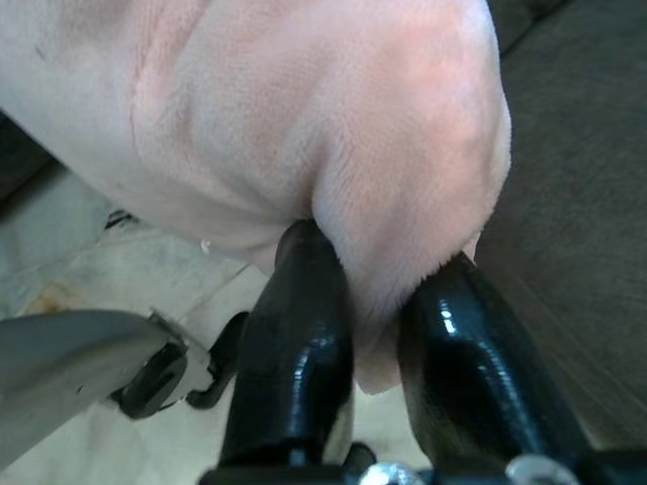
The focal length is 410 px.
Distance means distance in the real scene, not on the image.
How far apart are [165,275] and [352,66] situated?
731 mm

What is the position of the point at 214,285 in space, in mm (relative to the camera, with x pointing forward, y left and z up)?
(699, 185, -90)

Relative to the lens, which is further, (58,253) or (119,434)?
(58,253)

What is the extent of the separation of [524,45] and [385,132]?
13.79 inches

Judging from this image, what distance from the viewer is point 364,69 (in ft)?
0.204

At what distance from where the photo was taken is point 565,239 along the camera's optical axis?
1.016ft

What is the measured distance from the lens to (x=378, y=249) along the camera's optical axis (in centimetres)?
6.2

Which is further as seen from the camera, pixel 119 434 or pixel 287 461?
pixel 119 434

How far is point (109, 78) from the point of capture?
0.089 meters

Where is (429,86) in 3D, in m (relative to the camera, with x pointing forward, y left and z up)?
(0.062, -0.017, 0.023)

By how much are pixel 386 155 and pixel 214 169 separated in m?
0.037

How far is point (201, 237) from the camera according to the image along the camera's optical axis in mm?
122

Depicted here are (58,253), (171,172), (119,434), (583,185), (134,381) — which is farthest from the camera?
(58,253)

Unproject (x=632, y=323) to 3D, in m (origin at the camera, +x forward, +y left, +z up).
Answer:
(0.290, -0.226, -0.066)

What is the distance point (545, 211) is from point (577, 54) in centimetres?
12.9

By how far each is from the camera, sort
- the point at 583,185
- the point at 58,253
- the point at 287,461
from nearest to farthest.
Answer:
the point at 287,461 → the point at 583,185 → the point at 58,253

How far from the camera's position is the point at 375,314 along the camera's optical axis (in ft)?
0.218

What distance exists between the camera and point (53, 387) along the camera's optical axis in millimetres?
267

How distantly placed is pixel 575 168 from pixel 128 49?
0.322 meters

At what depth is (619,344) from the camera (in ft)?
0.987

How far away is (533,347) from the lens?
6.0cm

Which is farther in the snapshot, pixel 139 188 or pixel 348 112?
pixel 139 188
